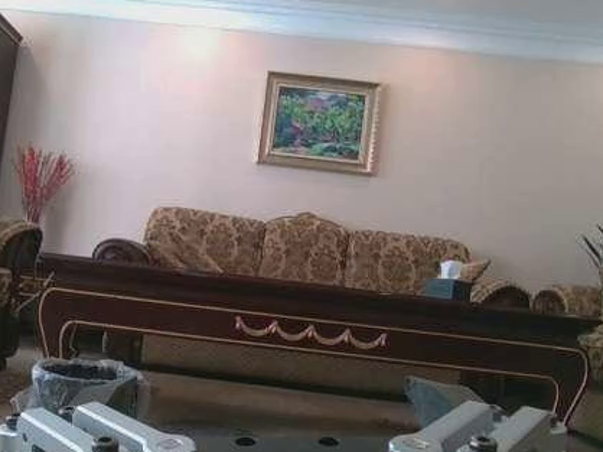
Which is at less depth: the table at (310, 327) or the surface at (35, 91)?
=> The table at (310, 327) is closer.
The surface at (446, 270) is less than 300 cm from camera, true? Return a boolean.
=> true
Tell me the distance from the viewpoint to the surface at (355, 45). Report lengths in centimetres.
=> It's roughly 404.1 cm from the lens.
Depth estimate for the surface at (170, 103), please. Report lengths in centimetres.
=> Approximately 390.8 cm.
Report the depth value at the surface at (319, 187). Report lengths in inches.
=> It's roughly 153.5 in from the lens.
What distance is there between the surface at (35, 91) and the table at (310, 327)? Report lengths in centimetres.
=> Roughly 314.4 cm.
